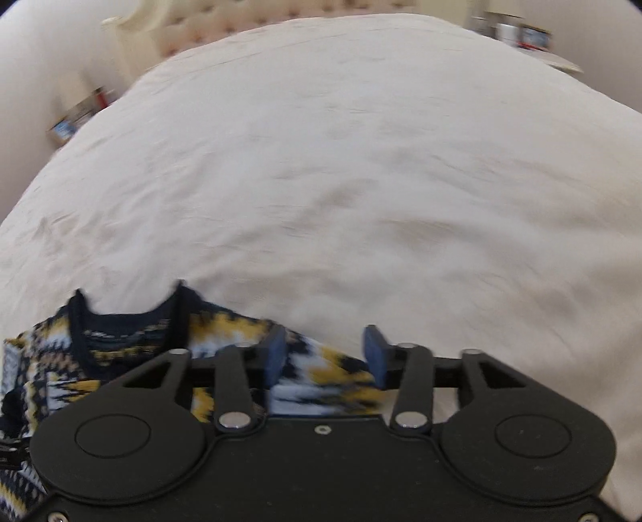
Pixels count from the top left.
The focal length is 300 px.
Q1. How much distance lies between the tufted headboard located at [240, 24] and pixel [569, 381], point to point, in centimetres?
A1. 158.9 cm

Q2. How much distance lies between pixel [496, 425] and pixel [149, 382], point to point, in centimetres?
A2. 9.5 cm

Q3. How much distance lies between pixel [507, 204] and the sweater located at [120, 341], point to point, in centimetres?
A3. 31.5 cm

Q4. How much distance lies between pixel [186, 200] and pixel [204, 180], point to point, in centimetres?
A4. 3.2 cm

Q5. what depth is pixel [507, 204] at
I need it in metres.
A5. 0.196 m

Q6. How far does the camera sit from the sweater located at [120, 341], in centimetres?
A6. 18.3 cm

